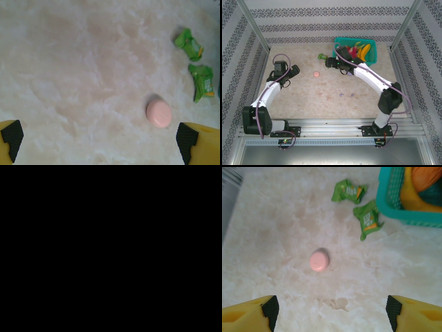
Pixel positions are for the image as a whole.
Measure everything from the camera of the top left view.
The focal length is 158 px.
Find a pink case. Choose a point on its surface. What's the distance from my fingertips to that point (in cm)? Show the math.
Where the fingertips would meet: pixel (99, 129), depth ~ 9.4 cm
Pink case: pixel (158, 113), depth ~ 28.2 cm
Ahead = object depth - fingertip depth = 28.2 - 9.4 = 18.8 cm
Right of the fingertips ~ 10.8 cm
Down from the fingertips ~ 4.1 cm
Distance = sqrt(ahead**2 + right**2 + down**2) = sqrt(18.8**2 + 10.8**2 + 4.1**2) = 22.1 cm
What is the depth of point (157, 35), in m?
0.347
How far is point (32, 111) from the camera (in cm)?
21.6
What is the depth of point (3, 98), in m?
0.206
